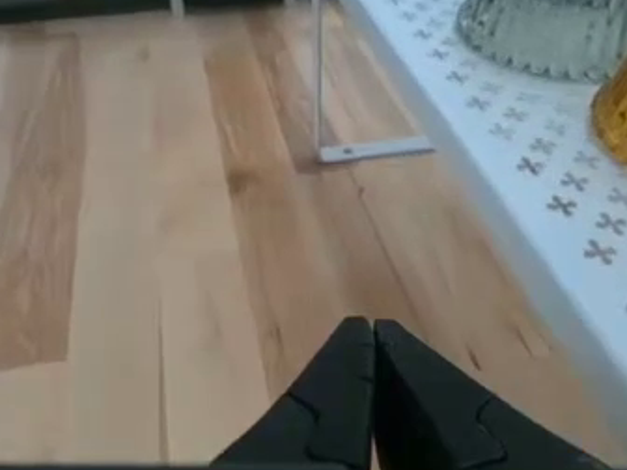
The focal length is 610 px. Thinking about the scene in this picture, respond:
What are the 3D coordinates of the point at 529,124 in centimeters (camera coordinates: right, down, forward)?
(5.8, -3.0, 16.4)

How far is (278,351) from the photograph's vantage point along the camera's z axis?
278 mm

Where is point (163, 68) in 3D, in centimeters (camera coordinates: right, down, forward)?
(-12.0, -13.4, 49.0)

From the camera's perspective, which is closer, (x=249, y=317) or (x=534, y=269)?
(x=534, y=269)

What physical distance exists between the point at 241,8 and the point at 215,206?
0.982 feet

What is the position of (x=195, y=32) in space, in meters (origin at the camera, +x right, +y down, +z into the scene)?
(-0.105, -0.179, 0.542)

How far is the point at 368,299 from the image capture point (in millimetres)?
302

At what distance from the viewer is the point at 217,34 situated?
538 mm

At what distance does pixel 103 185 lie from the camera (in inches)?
14.71

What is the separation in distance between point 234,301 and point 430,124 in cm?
15.8

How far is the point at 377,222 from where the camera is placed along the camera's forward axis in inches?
13.58

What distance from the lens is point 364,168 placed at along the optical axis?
0.384 metres

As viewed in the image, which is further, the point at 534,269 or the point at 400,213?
the point at 400,213

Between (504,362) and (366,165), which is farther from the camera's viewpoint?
(366,165)

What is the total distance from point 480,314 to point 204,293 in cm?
13.6

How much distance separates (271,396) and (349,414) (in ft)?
0.648

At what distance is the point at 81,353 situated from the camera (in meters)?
0.277

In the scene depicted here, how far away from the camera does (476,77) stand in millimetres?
185

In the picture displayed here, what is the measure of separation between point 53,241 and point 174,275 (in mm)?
76

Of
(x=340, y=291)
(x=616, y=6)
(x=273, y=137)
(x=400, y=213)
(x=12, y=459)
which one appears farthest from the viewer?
(x=273, y=137)

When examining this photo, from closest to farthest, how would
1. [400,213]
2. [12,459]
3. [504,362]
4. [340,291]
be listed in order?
1. [12,459]
2. [504,362]
3. [340,291]
4. [400,213]

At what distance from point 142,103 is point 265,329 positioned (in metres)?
0.237

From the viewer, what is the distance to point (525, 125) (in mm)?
164
